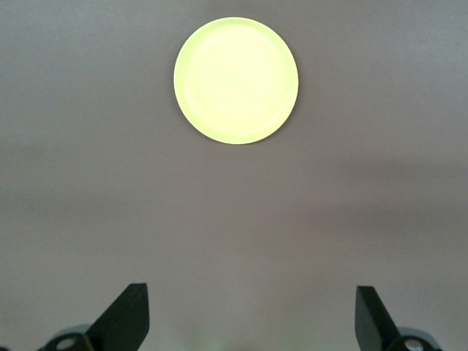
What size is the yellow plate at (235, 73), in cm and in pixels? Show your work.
Physical span ~ 18.6 cm
Edges: (236, 17), (236, 143)
Apparent span = 143 - 17 = 126 px
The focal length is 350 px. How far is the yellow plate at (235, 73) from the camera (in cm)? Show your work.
Depth = focal length * physical span / apparent span = 350 * 18.6 / 126 = 51.7 cm
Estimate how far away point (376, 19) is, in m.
0.529
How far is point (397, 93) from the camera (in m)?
0.560
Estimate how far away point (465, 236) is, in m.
0.636
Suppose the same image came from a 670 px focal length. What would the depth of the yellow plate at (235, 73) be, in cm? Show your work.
Depth = focal length * physical span / apparent span = 670 * 18.6 / 126 = 98.9 cm
